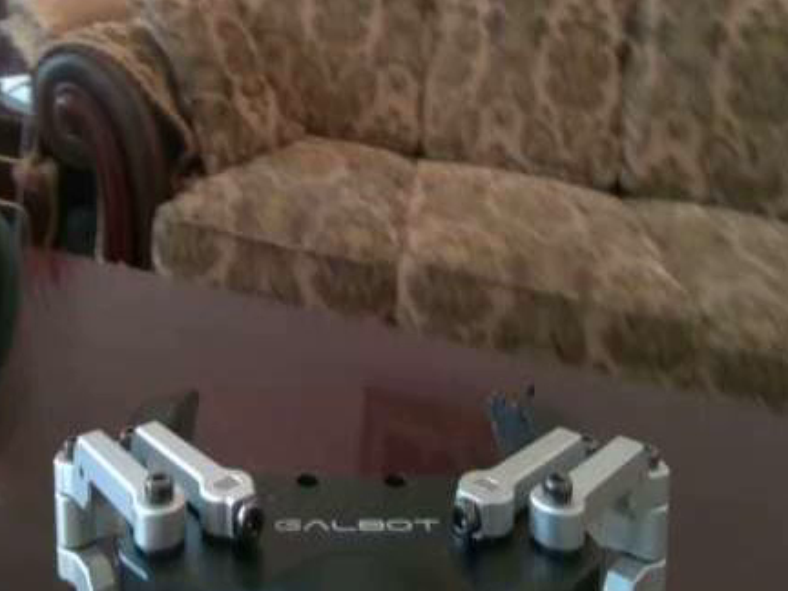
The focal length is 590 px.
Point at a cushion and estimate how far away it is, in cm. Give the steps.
Pixel: (298, 225)
Opposite edges: (171, 201), (400, 235)
Apparent size = √((400 - 171)² + (235 - 201)²) = 232 px
True size ≈ 50.8 cm
Distance = focal length · true size / apparent size = 590 · 50.8 / 232 = 129.2 cm
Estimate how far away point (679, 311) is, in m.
1.099
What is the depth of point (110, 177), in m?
1.344
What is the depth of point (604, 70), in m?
1.630
